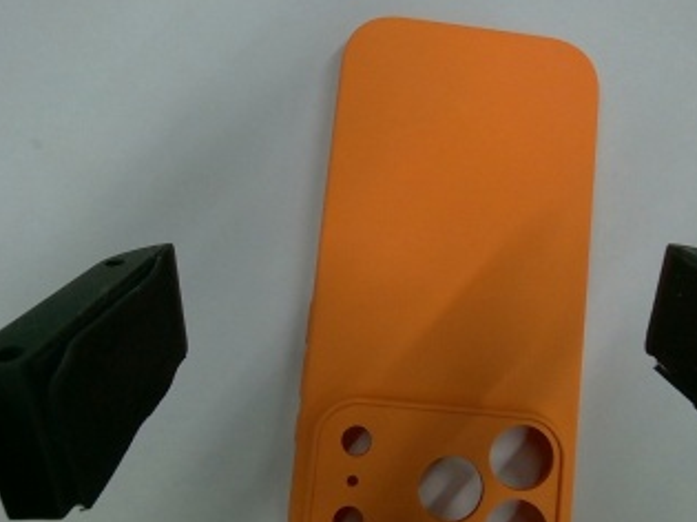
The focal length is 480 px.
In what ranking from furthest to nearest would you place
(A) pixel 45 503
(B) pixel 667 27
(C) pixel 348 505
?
(B) pixel 667 27 > (C) pixel 348 505 > (A) pixel 45 503

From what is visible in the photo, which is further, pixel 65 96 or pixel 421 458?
pixel 65 96

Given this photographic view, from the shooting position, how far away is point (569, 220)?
0.131 m

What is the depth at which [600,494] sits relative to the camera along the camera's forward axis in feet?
0.447

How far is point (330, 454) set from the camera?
0.125m

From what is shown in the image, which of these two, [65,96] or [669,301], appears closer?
[669,301]

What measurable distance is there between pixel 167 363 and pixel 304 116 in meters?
0.088

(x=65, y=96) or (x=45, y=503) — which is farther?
(x=65, y=96)

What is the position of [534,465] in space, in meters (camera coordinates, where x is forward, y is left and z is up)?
(0.128, -0.051, -0.056)

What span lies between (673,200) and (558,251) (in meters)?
0.048

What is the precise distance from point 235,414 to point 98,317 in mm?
79

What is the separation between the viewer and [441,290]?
5.11 inches

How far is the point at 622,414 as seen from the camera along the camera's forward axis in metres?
0.138

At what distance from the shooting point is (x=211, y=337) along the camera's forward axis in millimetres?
141

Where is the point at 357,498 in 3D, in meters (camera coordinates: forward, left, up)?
(0.124, -0.002, -0.061)

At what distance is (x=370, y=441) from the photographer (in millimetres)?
127

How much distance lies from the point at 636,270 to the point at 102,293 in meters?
0.142

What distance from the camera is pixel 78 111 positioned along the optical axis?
14.8 cm

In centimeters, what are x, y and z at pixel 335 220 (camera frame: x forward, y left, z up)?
(13.2, 0.3, 1.1)

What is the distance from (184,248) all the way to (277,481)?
0.236 feet

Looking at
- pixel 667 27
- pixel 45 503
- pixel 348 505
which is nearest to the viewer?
pixel 45 503

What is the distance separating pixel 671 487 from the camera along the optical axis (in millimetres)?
136

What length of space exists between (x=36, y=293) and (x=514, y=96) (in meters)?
0.148
